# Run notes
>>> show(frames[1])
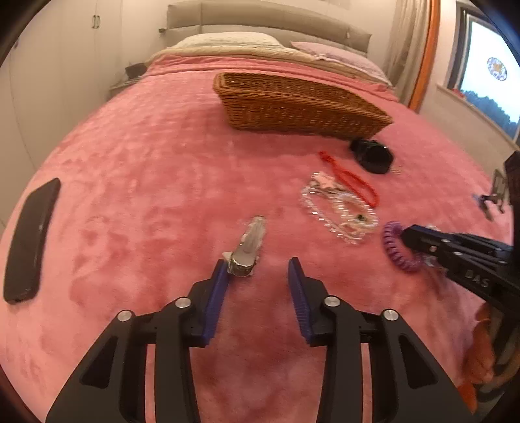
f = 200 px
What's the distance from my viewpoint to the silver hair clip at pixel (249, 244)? The picture puts the silver hair clip at pixel (249, 244) at a depth of 12.6 cm.
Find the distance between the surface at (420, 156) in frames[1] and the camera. The surface at (420, 156) in frames[1] is at a depth of 31.9 cm.
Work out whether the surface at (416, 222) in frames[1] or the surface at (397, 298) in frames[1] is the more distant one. Between the surface at (416, 222) in frames[1] and the surface at (397, 298) in frames[1], the object deeper in the scene is the surface at (416, 222) in frames[1].
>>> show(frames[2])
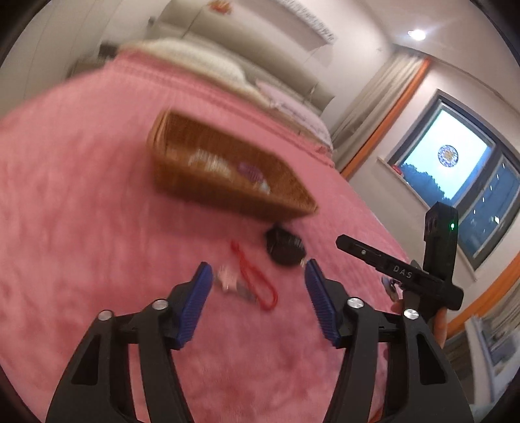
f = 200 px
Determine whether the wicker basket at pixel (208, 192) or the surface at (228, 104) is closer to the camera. The wicker basket at pixel (208, 192) and the surface at (228, 104) differ in depth, and the closer of them is the wicker basket at pixel (208, 192).
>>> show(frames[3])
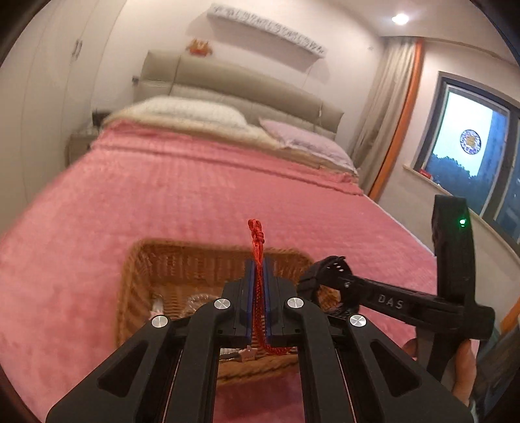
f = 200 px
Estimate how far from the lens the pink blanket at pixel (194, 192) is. From where the picture was taken, the pink blanket at pixel (194, 192) is about 53.3 cm away.
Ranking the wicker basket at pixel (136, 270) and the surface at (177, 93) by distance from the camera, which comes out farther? Between the wicker basket at pixel (136, 270) and the surface at (177, 93), the more distant from the lens is the surface at (177, 93).
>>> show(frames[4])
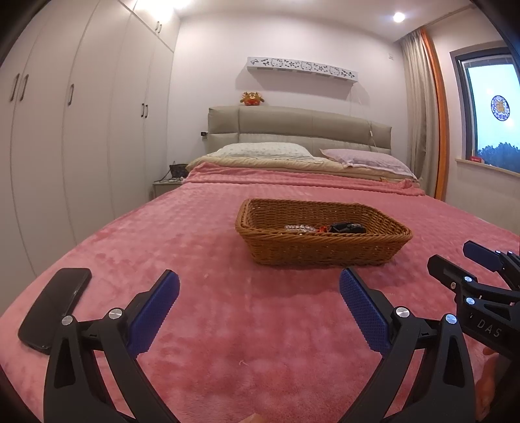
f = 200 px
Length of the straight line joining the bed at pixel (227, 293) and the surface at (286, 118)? The direct distance between the bed at pixel (227, 293) and the surface at (286, 118) works out to 174.4 cm.
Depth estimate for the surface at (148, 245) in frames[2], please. The z-distance from the camera to the surface at (148, 245) in frames[2] is 17.2 cm.
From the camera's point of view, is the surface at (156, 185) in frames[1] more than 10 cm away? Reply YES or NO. YES
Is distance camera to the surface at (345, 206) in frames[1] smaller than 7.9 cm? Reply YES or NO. NO
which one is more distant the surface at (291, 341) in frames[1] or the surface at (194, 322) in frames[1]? For the surface at (291, 341) in frames[1] versus the surface at (194, 322) in frames[1], the deeper object is the surface at (291, 341) in frames[1].
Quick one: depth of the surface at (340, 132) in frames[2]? Measured from the camera, the surface at (340, 132) in frames[2] is 215.9 cm away.
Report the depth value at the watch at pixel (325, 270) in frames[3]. In camera coordinates, the watch at pixel (325, 270) in frames[3] has a depth of 17.1 cm.
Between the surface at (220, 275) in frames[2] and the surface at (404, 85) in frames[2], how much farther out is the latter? Seen from the camera, the surface at (404, 85) in frames[2] lies further off than the surface at (220, 275) in frames[2] by about 128.2 cm.
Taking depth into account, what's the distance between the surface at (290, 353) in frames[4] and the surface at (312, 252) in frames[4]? The real-world distance between the surface at (290, 353) in frames[4] and the surface at (312, 252) in frames[4] is approximately 14.7 cm.
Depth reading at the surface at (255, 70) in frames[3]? The camera is separated from the surface at (255, 70) in frames[3] by 136.6 cm.
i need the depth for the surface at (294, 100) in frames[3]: The depth at the surface at (294, 100) in frames[3] is 153.2 cm.
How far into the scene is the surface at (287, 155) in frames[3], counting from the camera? Looking through the camera, the surface at (287, 155) in frames[3] is about 114.3 cm away.
